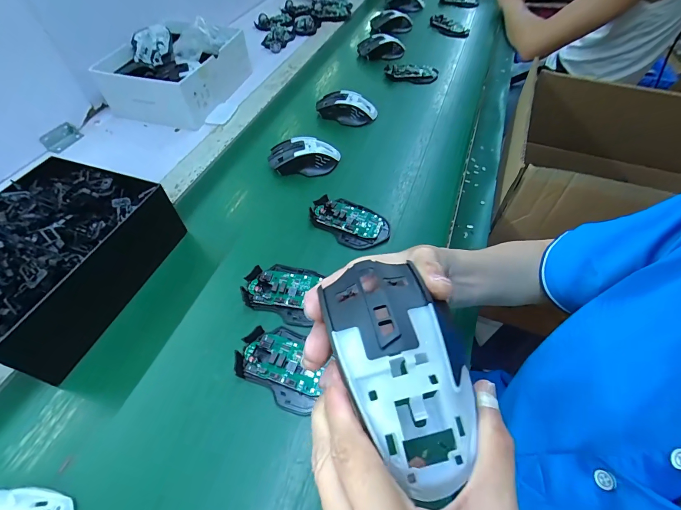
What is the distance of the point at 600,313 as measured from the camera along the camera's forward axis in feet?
0.824

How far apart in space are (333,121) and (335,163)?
135 millimetres

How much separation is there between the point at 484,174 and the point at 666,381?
0.399 m

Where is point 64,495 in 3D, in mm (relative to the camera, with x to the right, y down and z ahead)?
(-237, 207, 288)

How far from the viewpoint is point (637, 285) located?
0.232 metres

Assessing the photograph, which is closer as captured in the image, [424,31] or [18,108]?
[18,108]

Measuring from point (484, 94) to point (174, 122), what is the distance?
2.038 feet

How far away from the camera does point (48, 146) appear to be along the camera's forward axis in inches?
23.61

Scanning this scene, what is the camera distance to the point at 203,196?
57.8 cm

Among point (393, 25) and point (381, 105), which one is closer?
point (381, 105)

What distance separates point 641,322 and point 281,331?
12.14 inches

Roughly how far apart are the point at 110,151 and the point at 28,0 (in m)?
0.241

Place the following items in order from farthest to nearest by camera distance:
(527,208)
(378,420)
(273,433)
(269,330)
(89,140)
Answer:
(89,140), (527,208), (269,330), (273,433), (378,420)

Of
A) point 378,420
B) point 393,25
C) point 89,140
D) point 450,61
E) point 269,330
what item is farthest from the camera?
point 393,25

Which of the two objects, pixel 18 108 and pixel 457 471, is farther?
pixel 18 108

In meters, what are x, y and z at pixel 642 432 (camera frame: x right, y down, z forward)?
(0.172, 0.101, 0.190)

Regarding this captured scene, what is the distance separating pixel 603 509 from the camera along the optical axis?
0.619ft

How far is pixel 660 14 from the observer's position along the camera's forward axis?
0.711 m

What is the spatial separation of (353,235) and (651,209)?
0.300m

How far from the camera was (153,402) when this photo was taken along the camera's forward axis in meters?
0.340

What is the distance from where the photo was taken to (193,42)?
0.679 m

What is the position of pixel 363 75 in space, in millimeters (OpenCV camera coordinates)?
(50, -393, 732)

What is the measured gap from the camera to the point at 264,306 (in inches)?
15.60
